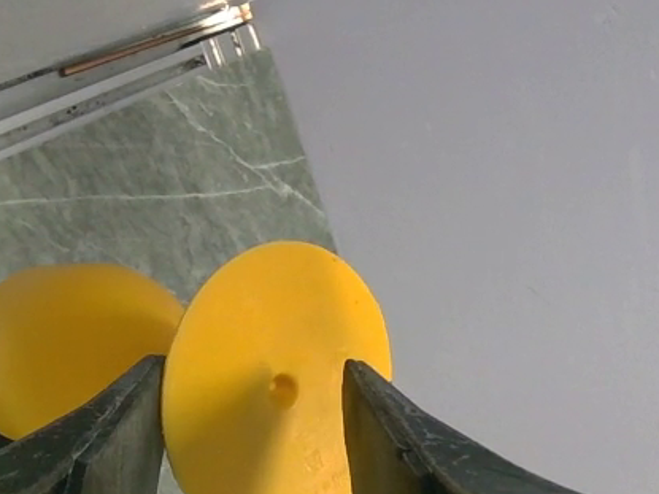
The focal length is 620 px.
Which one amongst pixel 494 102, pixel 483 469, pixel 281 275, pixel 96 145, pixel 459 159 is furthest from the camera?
pixel 459 159

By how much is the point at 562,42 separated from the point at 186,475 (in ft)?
1.40

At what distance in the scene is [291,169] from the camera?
25.24 inches

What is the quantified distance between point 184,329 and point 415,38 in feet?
1.45

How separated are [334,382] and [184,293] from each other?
398 millimetres

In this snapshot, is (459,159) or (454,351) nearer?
(459,159)

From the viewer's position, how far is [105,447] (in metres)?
0.09

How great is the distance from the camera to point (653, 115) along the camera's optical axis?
450mm

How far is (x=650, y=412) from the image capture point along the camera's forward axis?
55.5cm

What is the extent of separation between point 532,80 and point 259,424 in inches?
16.28

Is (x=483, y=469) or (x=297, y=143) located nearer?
(x=483, y=469)

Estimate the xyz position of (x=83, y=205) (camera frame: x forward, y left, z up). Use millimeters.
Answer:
(465, 190, 32)

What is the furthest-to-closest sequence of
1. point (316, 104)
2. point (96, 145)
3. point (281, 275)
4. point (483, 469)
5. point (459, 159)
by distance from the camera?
point (316, 104) > point (459, 159) > point (96, 145) > point (281, 275) > point (483, 469)

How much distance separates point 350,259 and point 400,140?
0.16 m

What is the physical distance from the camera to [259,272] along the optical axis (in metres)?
0.15

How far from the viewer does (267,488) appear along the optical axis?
0.15 metres

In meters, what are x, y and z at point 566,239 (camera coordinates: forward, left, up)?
(0.530, -0.191, 0.005)

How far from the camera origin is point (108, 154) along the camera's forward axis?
0.48 metres

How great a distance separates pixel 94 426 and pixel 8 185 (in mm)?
382

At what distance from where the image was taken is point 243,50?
23.80 inches

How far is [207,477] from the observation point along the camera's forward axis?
13.9 centimetres

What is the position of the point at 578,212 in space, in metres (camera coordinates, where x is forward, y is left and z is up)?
(0.513, -0.194, 0.026)
